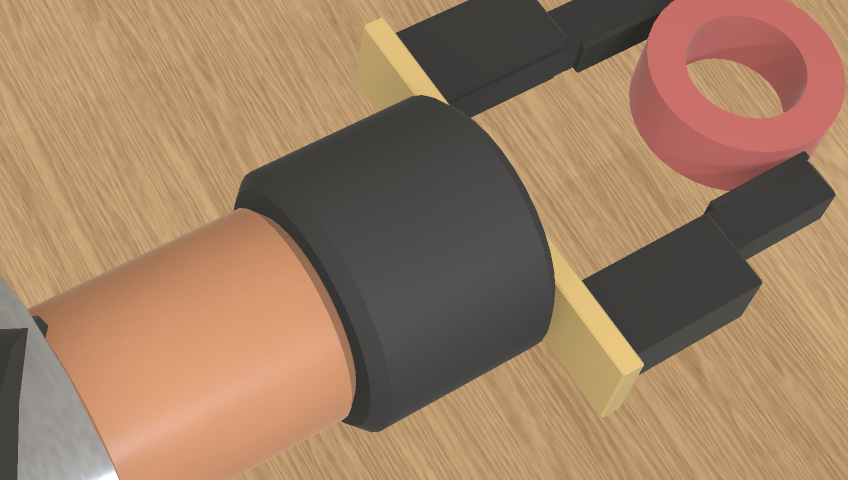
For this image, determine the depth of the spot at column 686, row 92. 429 mm
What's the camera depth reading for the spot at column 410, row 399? 383 mm
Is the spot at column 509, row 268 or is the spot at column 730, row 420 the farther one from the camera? the spot at column 730, row 420
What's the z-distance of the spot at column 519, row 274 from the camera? 382 mm
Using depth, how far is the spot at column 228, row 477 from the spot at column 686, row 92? 151 mm
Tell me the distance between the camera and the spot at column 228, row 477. 374 mm
